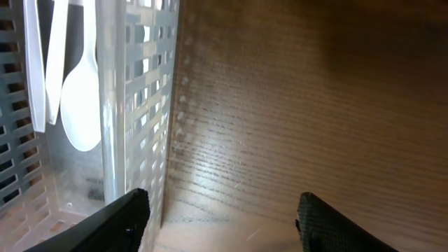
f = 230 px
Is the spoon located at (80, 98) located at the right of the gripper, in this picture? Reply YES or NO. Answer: NO
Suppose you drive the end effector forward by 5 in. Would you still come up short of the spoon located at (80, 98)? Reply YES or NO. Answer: NO
